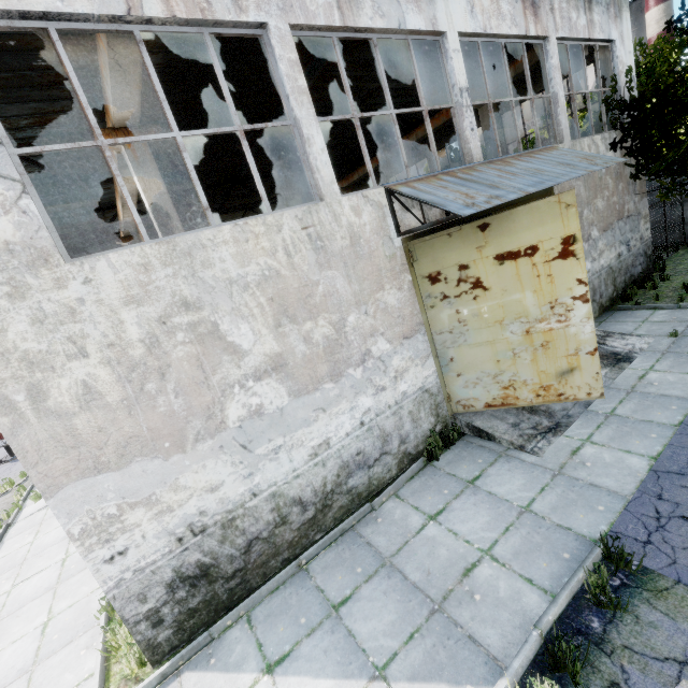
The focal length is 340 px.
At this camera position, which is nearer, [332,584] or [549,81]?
[332,584]

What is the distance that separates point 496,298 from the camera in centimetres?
655

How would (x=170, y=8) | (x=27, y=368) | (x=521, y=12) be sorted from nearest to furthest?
(x=27, y=368), (x=170, y=8), (x=521, y=12)

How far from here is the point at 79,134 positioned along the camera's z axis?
988 cm

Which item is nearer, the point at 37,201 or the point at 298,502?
the point at 37,201

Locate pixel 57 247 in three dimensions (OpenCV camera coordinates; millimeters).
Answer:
(-3413, -1146, 4098)

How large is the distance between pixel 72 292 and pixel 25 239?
0.71 metres

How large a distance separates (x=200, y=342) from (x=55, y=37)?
3.92 meters

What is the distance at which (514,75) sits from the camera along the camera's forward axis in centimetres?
1175

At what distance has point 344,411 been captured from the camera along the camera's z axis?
6.21m

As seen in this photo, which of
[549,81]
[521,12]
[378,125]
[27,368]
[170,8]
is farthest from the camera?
[378,125]

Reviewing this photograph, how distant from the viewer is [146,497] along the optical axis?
462 centimetres

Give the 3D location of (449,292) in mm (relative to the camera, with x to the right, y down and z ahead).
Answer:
(2096, -1011, 6809)

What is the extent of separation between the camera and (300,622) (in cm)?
472

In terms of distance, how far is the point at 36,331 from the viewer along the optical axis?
3959 millimetres

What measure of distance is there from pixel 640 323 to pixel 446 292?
7.14 meters

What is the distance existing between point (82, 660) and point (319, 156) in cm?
874

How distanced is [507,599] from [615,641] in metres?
1.03

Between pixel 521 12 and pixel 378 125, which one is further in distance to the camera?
pixel 378 125

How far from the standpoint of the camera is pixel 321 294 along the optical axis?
231 inches

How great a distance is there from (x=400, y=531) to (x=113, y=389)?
187 inches

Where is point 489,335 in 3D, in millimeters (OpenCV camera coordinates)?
(2891, -160, 6828)

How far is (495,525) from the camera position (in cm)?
519
